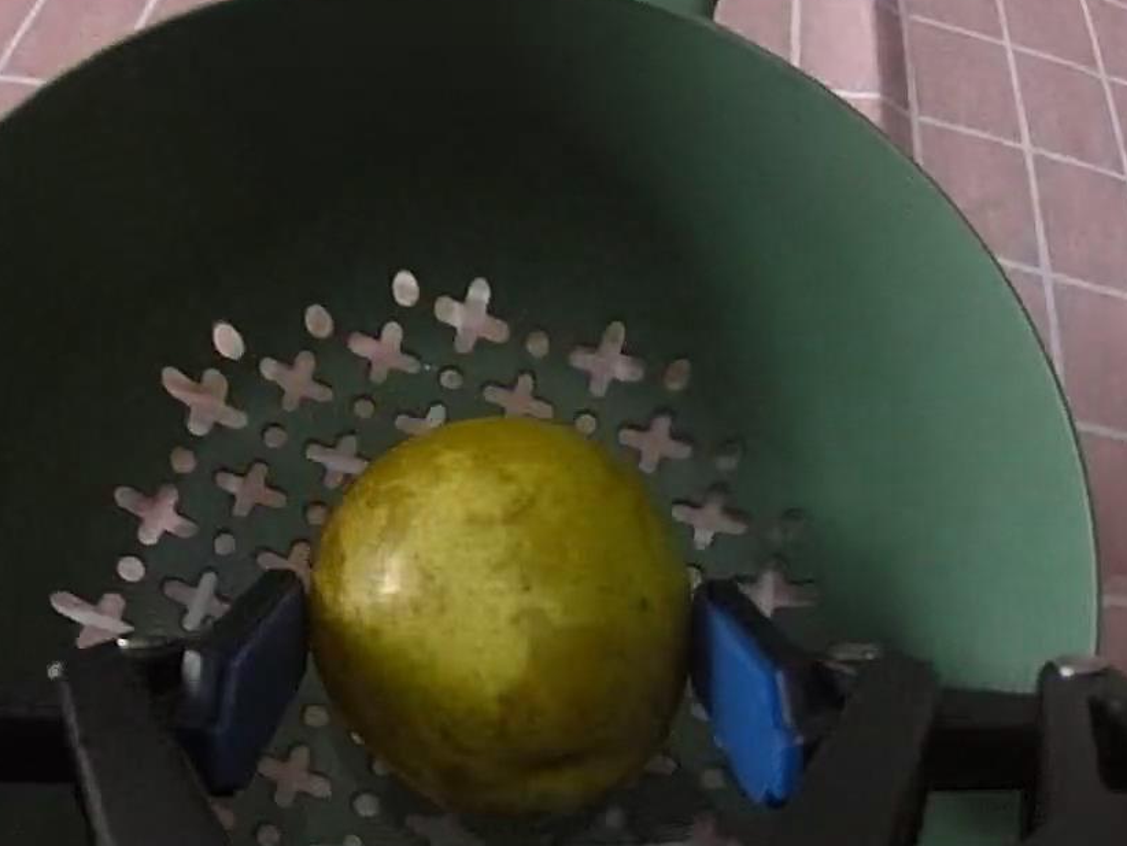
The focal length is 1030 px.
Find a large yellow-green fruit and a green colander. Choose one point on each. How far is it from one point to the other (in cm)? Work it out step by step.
Large yellow-green fruit: pixel (499, 579), depth ≈ 12.5 cm
Green colander: pixel (300, 226), depth ≈ 21.0 cm
Offset in the image plane ≈ 6.8 cm
Depth offset = 21.0 − 12.5 = 8.5 cm
Total distance = √(offset in the image plane² + depth offset²) = √(6.8² + 8.5²) = 10.9 cm
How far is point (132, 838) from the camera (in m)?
0.062
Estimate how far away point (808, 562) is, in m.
0.196
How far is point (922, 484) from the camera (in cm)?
16.8
